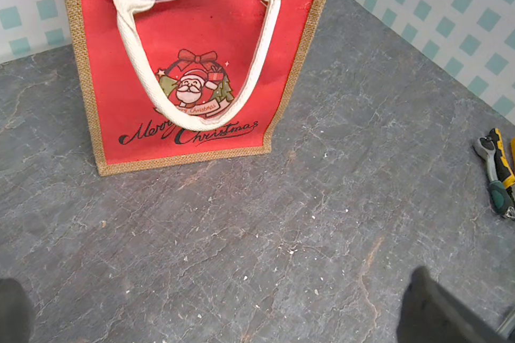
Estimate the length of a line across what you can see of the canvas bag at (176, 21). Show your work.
Actual size ≈ 24.1 cm
Endpoints: (72, 36), (324, 2)
Apparent size = √((324 − 72)² + (36 − 2)²) = 254 px
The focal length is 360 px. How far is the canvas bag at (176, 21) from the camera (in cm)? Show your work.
Depth = focal length × actual size ÷ apparent size = 360 × 24.1 ÷ 254 = 34.2 cm
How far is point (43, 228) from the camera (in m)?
0.427
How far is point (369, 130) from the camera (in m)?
0.589
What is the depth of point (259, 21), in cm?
33.9
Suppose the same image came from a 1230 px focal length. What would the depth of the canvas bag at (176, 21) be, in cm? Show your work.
Depth = focal length × actual size ÷ apparent size = 1230 × 24.1 ÷ 254 = 116.7 cm
